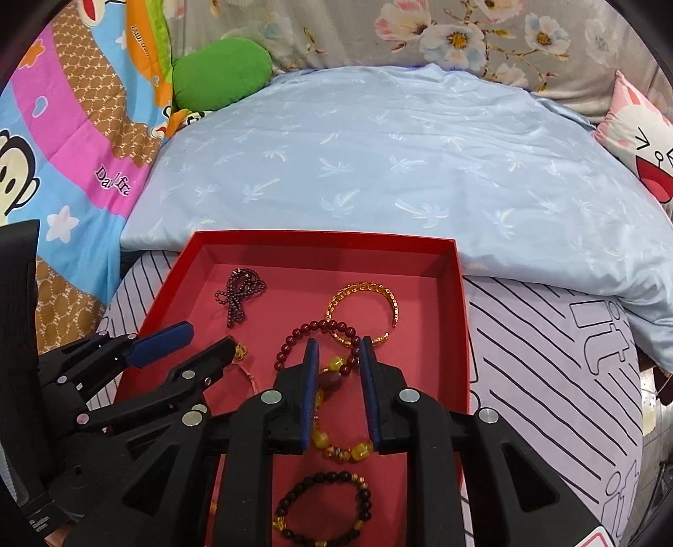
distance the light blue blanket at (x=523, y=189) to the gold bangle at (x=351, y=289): 24 centimetres
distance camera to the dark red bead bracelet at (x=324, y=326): 19 centimetres
